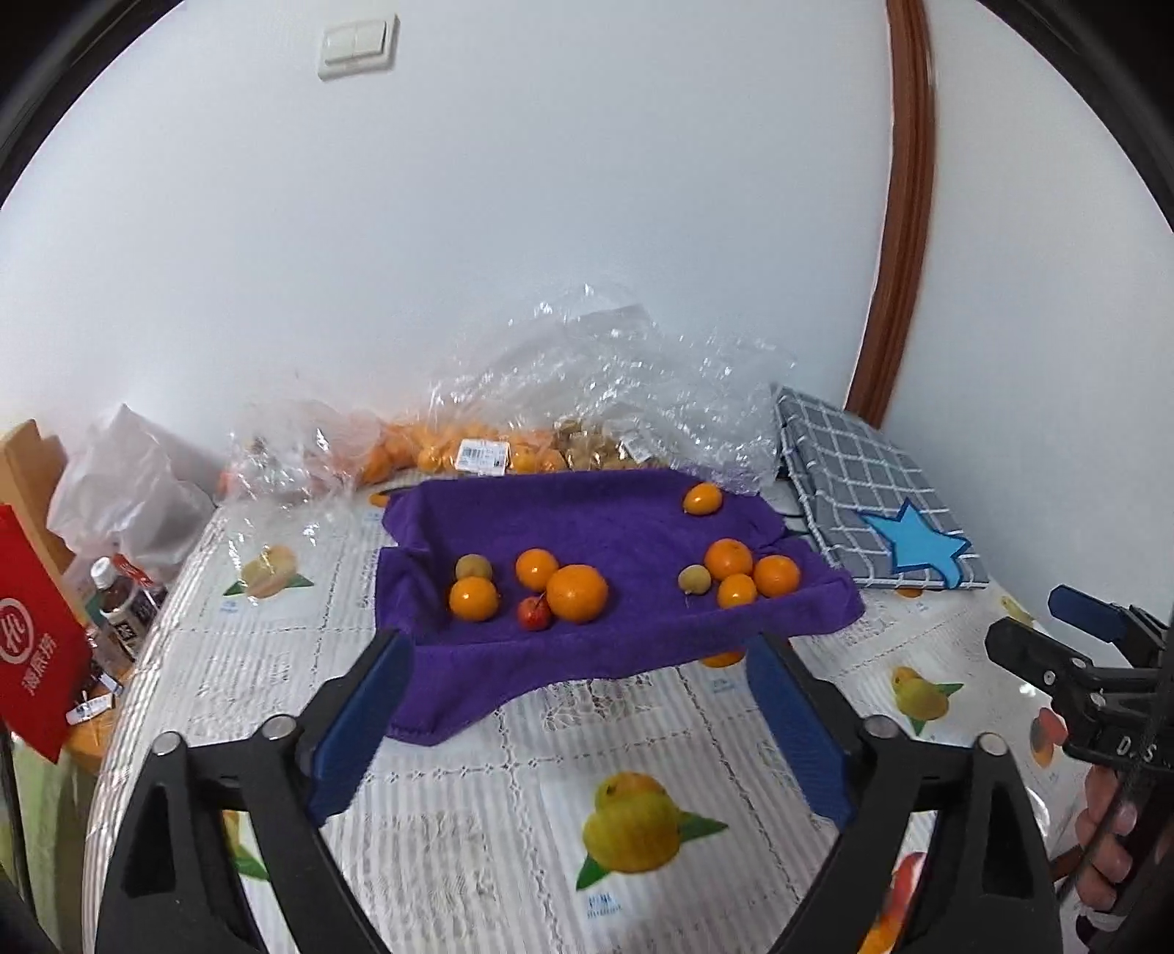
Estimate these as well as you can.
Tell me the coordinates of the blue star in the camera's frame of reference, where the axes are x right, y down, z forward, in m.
(0.373, 0.044, 0.396)

